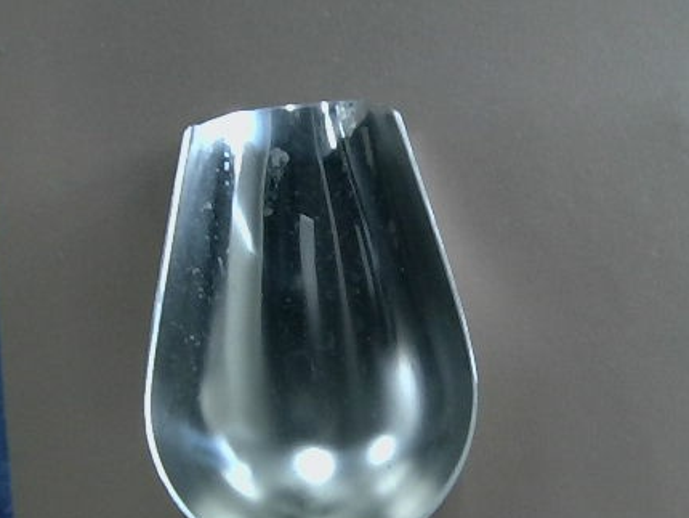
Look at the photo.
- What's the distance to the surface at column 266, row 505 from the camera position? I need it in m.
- 0.245 m
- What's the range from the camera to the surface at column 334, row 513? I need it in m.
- 0.244 m
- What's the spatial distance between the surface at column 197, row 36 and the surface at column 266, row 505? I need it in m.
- 0.165 m
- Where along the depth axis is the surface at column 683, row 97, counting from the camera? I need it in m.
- 0.256 m
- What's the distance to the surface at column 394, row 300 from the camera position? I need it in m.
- 0.247 m
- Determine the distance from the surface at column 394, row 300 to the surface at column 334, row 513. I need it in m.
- 0.074 m
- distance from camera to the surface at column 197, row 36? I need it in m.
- 0.266 m
